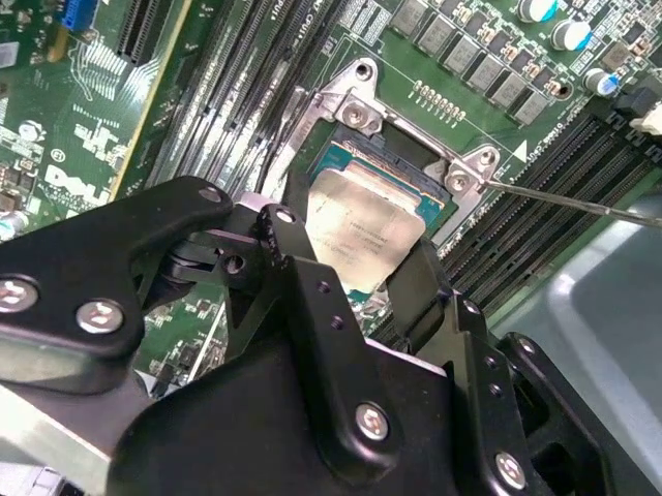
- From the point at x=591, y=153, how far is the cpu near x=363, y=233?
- Straight line: 9 centimetres.
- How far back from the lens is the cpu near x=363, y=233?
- About 15 centimetres from the camera.
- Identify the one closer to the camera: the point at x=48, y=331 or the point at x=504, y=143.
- Pretty sure it's the point at x=48, y=331.
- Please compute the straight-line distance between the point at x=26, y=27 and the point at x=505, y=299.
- I get 20 centimetres.
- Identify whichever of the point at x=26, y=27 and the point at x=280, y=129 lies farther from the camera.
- It's the point at x=280, y=129.
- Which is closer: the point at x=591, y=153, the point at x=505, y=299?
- The point at x=591, y=153, I think.
